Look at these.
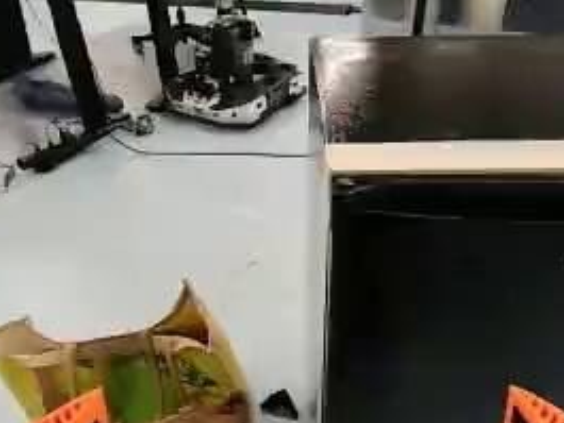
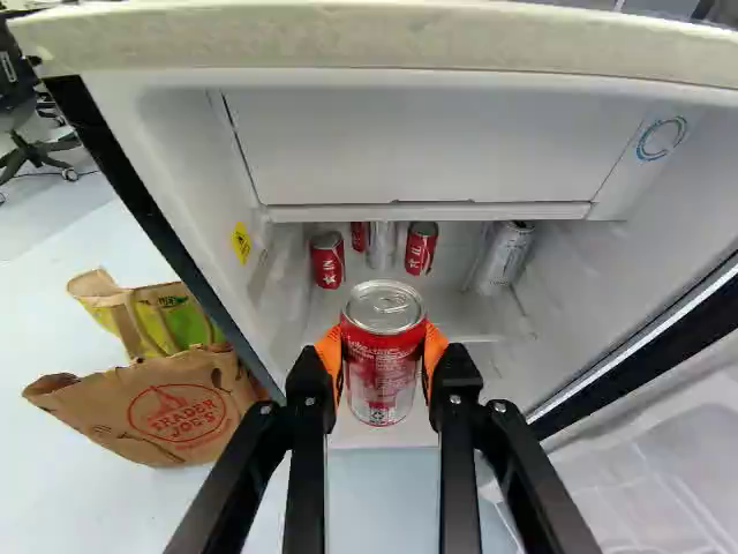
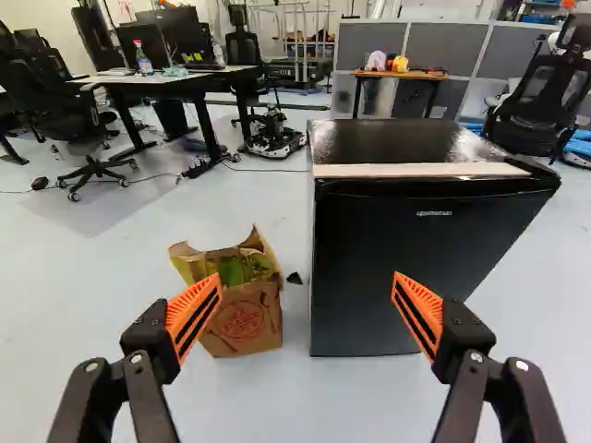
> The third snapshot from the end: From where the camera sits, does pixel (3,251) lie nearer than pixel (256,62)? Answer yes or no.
yes
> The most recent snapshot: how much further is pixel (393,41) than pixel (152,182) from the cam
around 0.58 m
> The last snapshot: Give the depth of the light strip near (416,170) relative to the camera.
around 0.41 m
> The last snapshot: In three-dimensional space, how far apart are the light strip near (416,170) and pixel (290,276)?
around 0.89 m
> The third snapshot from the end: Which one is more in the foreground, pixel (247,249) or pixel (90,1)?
pixel (247,249)
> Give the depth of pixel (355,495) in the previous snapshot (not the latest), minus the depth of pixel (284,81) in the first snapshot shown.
-1.93 m
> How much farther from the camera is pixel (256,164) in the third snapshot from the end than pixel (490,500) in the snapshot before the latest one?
1.50 m
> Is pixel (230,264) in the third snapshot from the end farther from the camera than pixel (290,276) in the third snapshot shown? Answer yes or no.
yes
